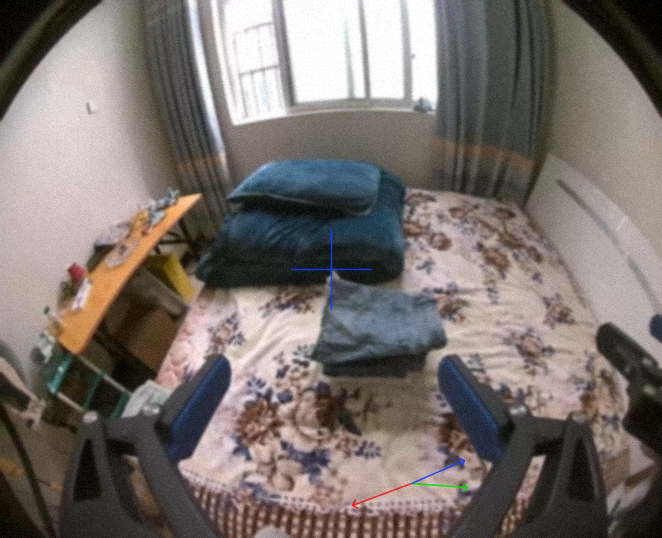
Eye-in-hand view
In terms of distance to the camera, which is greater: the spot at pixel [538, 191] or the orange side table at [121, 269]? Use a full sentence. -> In this photo, of the spot at pixel [538, 191] and the orange side table at [121, 269], the more distant one is the spot at pixel [538, 191].
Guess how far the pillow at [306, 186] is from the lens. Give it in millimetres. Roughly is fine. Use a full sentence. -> The range from the camera to the pillow at [306, 186] is 1045 mm.
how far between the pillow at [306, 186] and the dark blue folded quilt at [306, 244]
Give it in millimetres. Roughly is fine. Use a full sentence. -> The estimated distance from the dark blue folded quilt at [306, 244] to the pillow at [306, 186] is 277 mm.
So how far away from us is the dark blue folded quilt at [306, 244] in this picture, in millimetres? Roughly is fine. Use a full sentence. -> Relative to the camera, the dark blue folded quilt at [306, 244] sits at a depth of 976 mm.
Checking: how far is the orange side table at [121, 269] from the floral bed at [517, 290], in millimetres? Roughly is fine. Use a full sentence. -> The floral bed at [517, 290] lies at a distance from the orange side table at [121, 269] of about 1864 mm.
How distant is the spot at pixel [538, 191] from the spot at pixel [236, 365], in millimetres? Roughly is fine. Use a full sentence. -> The real-world distance between the spot at pixel [236, 365] and the spot at pixel [538, 191] is approximately 2112 mm.
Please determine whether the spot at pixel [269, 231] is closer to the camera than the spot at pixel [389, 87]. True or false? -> true
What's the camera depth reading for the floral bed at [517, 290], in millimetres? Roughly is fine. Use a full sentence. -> In camera coordinates, the floral bed at [517, 290] has a depth of 922 mm.
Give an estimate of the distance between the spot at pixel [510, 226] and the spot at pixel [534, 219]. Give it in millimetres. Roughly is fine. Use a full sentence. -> In the real scene, the spot at pixel [510, 226] and the spot at pixel [534, 219] are separated by 410 mm, point to point.
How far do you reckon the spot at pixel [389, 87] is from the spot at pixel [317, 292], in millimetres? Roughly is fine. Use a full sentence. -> Going straight from the spot at pixel [389, 87] to the spot at pixel [317, 292] covers 1556 mm.
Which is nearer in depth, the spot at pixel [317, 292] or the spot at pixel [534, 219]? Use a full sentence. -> Of the spot at pixel [317, 292] and the spot at pixel [534, 219], nearest the camera position is the spot at pixel [317, 292].
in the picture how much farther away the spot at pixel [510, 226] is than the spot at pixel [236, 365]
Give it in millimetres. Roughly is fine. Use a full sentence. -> With the spot at pixel [236, 365] set to zero depth, the spot at pixel [510, 226] sits at 458 mm.
